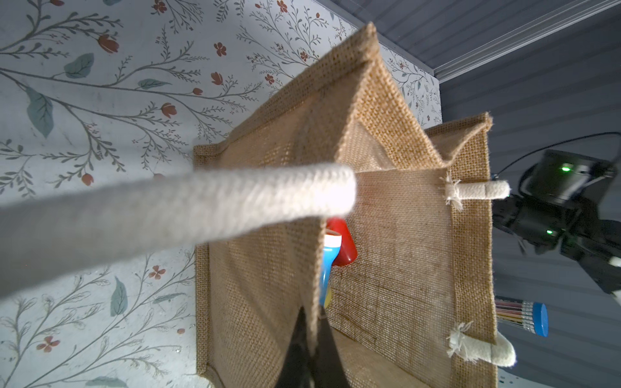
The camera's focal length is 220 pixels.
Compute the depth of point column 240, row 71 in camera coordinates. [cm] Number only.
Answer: 31.3
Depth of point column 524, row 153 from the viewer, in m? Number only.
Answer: 0.591
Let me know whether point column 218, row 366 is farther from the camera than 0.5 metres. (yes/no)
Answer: no
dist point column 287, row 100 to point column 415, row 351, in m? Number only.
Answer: 0.257
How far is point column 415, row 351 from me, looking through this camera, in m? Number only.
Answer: 0.223
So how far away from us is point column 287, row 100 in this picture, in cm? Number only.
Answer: 11.3
